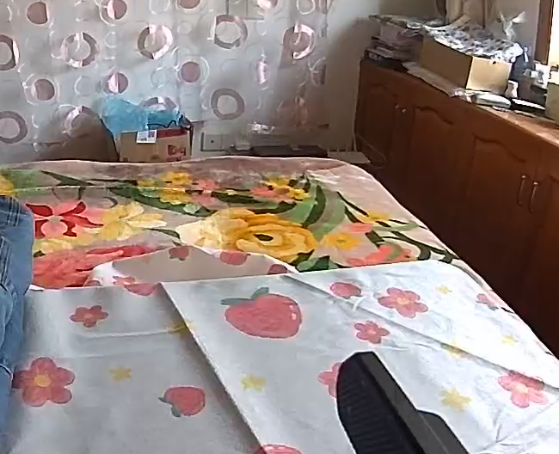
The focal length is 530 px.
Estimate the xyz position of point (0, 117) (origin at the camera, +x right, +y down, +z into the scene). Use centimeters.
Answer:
(-108.2, -44.2, 186.6)

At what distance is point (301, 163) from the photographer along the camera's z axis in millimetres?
1717

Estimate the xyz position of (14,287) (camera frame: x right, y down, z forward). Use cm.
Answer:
(-20.4, 4.8, 37.6)

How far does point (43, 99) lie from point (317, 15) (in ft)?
3.935

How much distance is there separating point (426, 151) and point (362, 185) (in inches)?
20.96

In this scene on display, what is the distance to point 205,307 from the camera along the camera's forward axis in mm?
507

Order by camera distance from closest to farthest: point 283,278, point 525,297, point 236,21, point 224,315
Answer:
point 224,315
point 283,278
point 525,297
point 236,21

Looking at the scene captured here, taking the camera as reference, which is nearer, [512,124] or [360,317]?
[360,317]

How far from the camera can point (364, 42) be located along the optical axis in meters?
2.302

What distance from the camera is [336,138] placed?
7.958ft

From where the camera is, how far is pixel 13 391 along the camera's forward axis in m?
0.361

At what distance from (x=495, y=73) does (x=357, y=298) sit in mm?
1624

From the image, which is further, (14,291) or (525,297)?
(525,297)

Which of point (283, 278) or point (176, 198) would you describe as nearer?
point (283, 278)

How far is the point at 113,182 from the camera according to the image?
1.389 m

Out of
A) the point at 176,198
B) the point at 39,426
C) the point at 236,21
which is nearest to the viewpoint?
the point at 39,426

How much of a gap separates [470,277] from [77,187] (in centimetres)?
104.9

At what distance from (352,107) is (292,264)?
4.740 feet

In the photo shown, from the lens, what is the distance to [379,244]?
1.275m

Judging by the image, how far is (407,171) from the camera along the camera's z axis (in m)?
2.137

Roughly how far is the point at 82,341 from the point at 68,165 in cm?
115.6

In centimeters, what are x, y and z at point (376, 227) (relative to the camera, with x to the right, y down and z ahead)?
(25.0, 0.1, 135.9)

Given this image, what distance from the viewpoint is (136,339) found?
0.448m
